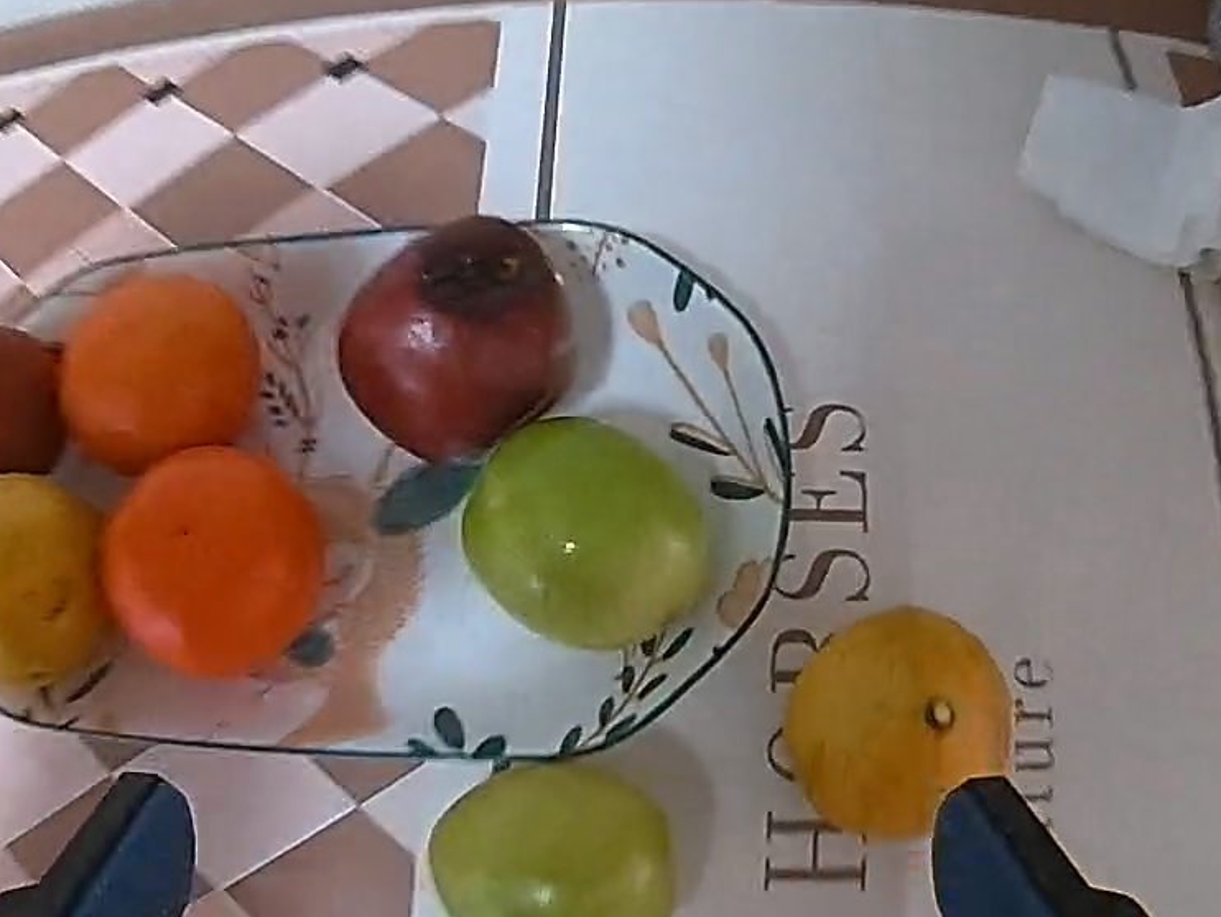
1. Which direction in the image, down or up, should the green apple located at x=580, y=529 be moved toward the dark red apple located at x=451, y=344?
up
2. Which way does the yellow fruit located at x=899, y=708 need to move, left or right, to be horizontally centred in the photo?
left
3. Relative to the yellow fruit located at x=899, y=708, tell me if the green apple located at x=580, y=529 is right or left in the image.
left
